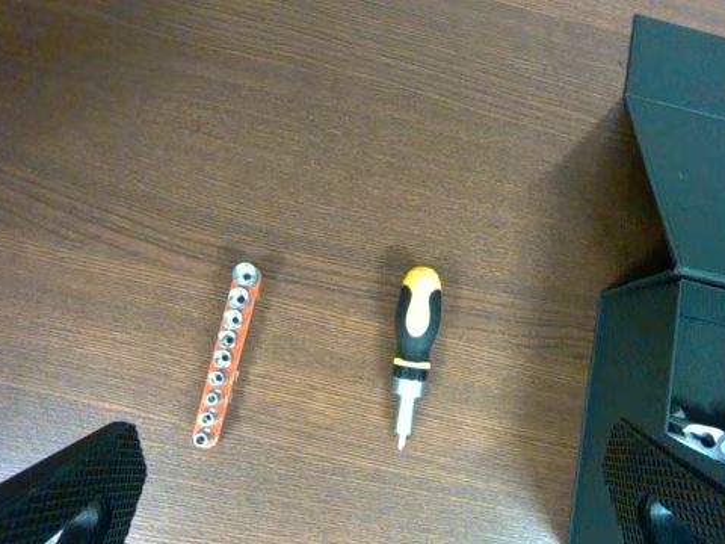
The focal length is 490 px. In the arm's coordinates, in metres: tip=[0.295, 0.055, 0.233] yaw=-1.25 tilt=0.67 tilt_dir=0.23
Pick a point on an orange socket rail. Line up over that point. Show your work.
Orange socket rail: at (246, 278)
Spot straight below the gripper: (347, 396)
Offset right in the picture ≈ -0.069 m
Offset up in the picture ≈ 0.076 m
Picture right, in the arm's axes = (cos(yaw), sin(yaw)) = (cos(-1.25), sin(-1.25)) = (0.315, -0.949)
Picture up, in the arm's axes = (-sin(yaw), cos(yaw)) = (0.949, 0.315)
Move = offset right · picture right + offset up · picture up = -0.069 · (0.315, -0.949) + 0.076 · (0.949, 0.315) = (0.050, 0.089) m
New position = tip + move = (0.295, 0.055) + (0.050, 0.089) = (0.345, 0.144) m
Distance to move = √(0.050² + 0.089²) = 0.102 m
Already lined up (within 0.02 m)? 0.102 ≥ 0.02, so no
